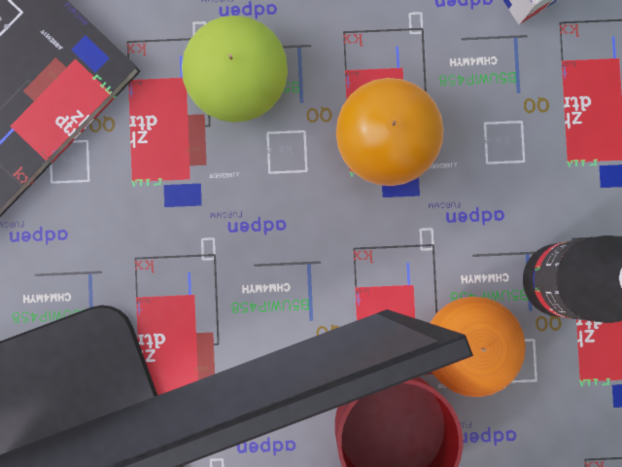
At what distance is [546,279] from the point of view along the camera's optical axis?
751mm

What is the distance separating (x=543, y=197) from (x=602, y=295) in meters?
0.190

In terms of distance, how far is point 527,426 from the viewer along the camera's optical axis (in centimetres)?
83.1

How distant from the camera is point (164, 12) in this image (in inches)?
33.39

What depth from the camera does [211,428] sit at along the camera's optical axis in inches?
14.35

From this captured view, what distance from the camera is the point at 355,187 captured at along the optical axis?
2.759 ft

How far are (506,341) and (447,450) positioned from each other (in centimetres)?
9.9

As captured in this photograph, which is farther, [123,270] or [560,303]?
[123,270]

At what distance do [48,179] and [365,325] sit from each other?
34.7cm

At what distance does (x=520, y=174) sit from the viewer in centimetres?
84.1

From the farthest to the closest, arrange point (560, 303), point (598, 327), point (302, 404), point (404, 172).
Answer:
point (598, 327)
point (404, 172)
point (560, 303)
point (302, 404)

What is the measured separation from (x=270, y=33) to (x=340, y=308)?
228mm

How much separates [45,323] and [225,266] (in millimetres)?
155

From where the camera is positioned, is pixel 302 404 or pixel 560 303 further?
pixel 560 303

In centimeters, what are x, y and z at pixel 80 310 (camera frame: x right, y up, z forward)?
(-18.9, -6.3, 83.6)

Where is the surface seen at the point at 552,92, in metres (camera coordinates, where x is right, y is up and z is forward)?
(0.200, 0.116, 0.845)

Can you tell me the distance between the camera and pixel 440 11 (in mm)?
848

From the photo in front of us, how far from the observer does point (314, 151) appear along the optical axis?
842 millimetres

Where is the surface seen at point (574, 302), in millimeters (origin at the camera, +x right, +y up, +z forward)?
(179, -47, 695)

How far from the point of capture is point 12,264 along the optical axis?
83.8 centimetres

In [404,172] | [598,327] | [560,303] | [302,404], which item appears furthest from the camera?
[598,327]

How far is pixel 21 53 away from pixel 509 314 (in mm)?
441

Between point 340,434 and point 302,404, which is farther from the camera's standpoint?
point 340,434
